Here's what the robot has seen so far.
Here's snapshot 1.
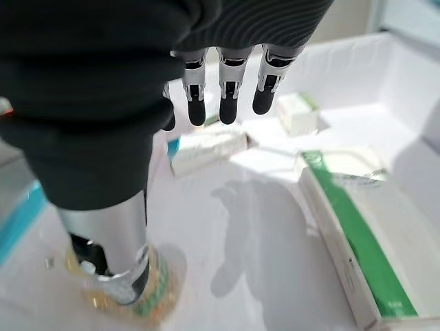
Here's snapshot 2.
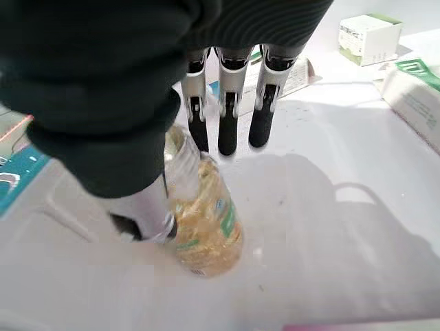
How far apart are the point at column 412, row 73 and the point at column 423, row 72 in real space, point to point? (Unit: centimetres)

1.0 cm

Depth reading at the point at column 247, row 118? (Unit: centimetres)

24.0 cm

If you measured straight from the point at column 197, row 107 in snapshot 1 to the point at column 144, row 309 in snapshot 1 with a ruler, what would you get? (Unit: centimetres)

15.7 cm

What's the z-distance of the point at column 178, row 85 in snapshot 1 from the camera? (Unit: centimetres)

34.1 cm

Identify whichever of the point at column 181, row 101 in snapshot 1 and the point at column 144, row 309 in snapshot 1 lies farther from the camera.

the point at column 181, row 101 in snapshot 1

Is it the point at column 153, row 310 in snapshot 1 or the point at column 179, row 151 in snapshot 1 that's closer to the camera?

the point at column 153, row 310 in snapshot 1

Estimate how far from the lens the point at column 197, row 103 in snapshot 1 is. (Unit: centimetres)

15.0 cm

